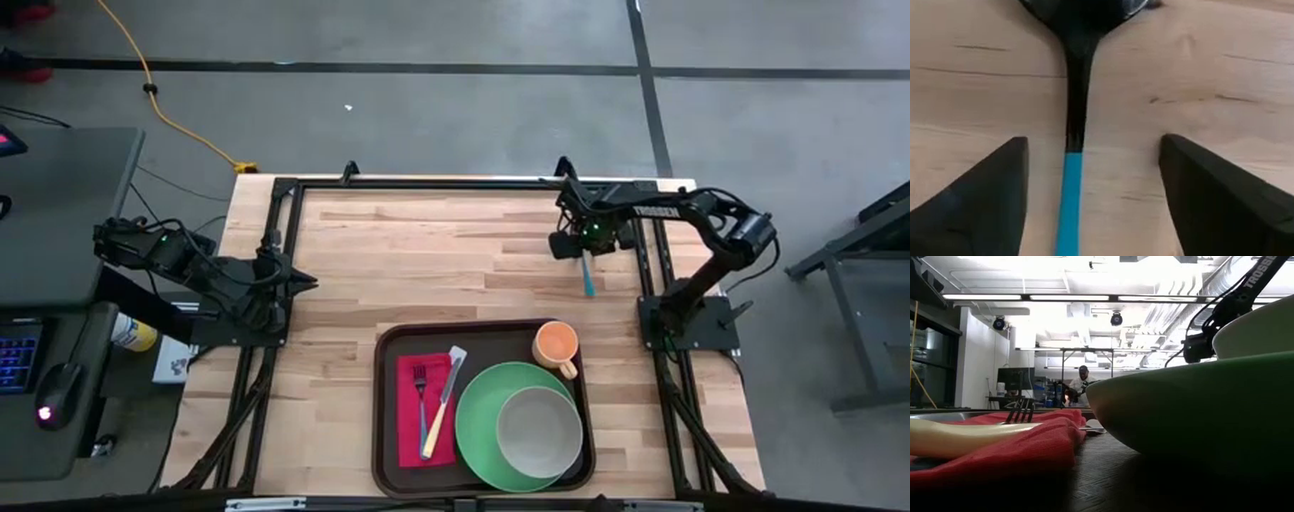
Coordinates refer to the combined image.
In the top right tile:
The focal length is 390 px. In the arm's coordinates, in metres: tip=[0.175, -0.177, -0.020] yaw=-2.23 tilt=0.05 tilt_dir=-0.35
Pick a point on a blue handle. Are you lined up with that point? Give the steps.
Blue handle: pixel (1068, 215)
Spot straight below the gripper: (1096, 148)
Offset right in the picture ≈ -0.007 m
Offset up in the picture ≈ -0.021 m
Picture right, in the arm's axes = (cos(yaw), sin(yaw)) = (cos(-2.23), sin(-2.23)) = (-0.612, -0.790)
Picture up, in the arm's axes = (-sin(yaw), cos(yaw)) = (0.790, -0.612)
Move = offset right * picture right + offset up * picture up = -0.007 * (-0.612, -0.790) + (-0.021) * (0.790, -0.612) = (-0.012, 0.018) m
Target = tip + move = (0.175, -0.177) + (-0.012, 0.018) = (0.163, -0.159) m
Distance to move = sqrt((-0.012)^2 + 0.018^2) = 0.022 m
Lined up (within 0.02 m)? 0.022 >= 0.02, so no
